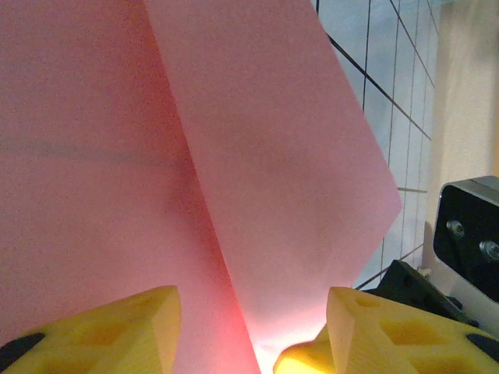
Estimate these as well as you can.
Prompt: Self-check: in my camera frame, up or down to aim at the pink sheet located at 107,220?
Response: up

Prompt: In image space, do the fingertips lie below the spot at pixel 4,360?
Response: no

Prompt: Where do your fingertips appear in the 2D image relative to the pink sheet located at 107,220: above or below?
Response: below

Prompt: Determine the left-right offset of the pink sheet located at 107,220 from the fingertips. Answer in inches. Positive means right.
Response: -1.8

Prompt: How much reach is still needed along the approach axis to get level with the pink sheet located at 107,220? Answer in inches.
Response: 0.6

